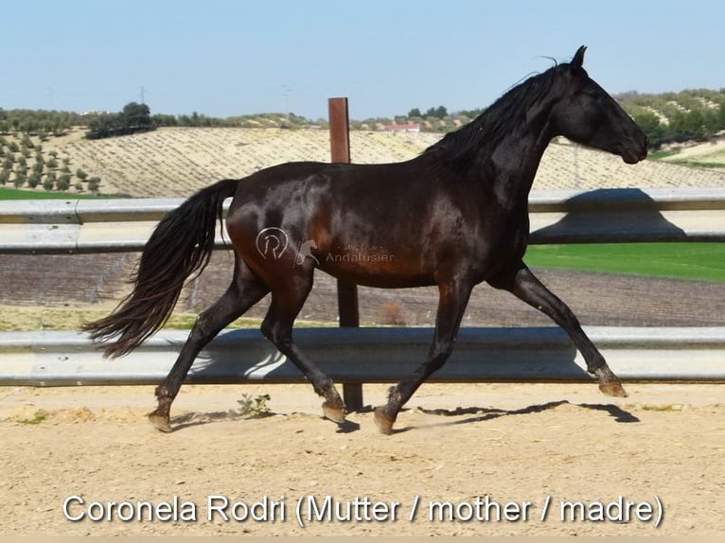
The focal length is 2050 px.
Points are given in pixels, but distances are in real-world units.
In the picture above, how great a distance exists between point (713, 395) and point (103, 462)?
19.1 ft

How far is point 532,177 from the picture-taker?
1204cm

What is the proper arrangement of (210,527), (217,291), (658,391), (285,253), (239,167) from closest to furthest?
(210,527)
(285,253)
(658,391)
(217,291)
(239,167)

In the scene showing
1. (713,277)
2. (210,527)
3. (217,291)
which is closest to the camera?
(210,527)

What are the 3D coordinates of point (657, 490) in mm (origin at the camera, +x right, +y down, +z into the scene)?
(1233, 916, 8578)

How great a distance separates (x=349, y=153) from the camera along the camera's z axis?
13945 millimetres

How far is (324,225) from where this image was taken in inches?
472

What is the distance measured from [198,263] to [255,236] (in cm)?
79

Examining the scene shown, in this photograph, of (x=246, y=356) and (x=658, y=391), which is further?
(x=658, y=391)

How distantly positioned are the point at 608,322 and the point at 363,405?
30.6 ft

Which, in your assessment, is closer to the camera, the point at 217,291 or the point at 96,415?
the point at 96,415

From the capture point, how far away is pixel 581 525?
7.71 metres

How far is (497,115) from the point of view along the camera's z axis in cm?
1209

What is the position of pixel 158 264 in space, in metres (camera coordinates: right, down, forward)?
(-1.25, -0.04, 12.59)

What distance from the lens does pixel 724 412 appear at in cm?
1195

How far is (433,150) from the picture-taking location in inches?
481

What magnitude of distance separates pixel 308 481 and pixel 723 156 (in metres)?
55.2

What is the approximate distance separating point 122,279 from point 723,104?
50415 mm

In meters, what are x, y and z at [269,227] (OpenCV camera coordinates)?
(-0.54, -0.26, 11.99)

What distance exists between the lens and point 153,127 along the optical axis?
2522 inches

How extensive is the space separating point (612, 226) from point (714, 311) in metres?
13.1

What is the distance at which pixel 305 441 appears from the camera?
1078 centimetres

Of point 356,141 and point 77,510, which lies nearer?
point 77,510
